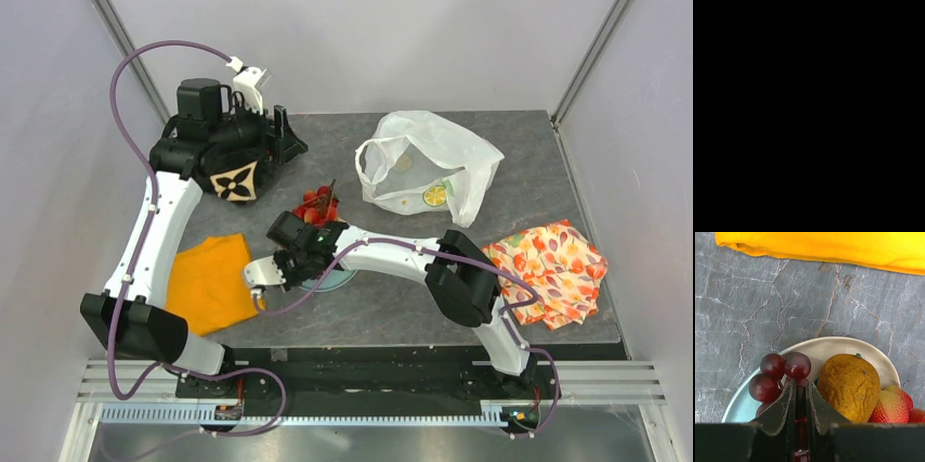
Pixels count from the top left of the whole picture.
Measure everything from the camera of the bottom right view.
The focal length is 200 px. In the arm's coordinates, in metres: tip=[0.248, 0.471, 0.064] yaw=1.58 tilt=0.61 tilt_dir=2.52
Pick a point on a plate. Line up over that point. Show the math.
Plate: at (847, 343)
Going straight down, the gripper lands at: (801, 386)
Offset right in the image ≈ 0.060 m
Offset up in the image ≈ 0.013 m
Image right, in the arm's axes = (cos(yaw), sin(yaw)) = (cos(1.58), sin(1.58)) = (-0.009, 1.000)
Image up, in the arm's axes = (-sin(yaw), cos(yaw)) = (-1.000, -0.009)
Move = offset right · image right + offset up · image up = 0.060 · (-0.009, 1.000) + 0.013 · (-1.000, -0.009) = (-0.014, 0.060) m
Goal = tip + move = (0.248, 0.471) + (-0.014, 0.060) = (0.234, 0.531) m
Length of the move = √((-0.014)² + 0.060²) = 0.062 m
Lined up before moving (within 0.02 m)? 0.062 ≥ 0.02, so no
